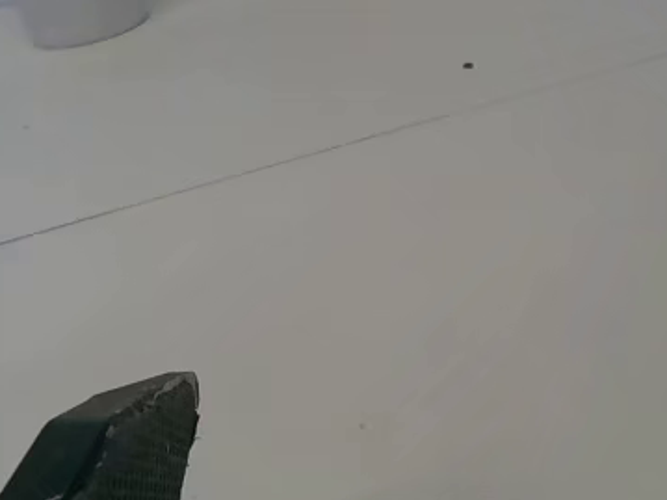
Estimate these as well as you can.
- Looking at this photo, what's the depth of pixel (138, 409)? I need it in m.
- 0.085 m
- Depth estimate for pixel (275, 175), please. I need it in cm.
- 27.9 cm
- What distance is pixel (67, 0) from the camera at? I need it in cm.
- 46.9 cm
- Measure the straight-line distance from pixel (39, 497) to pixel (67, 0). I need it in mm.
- 458 mm
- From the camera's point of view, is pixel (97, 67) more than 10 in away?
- yep
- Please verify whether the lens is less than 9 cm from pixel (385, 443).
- nope
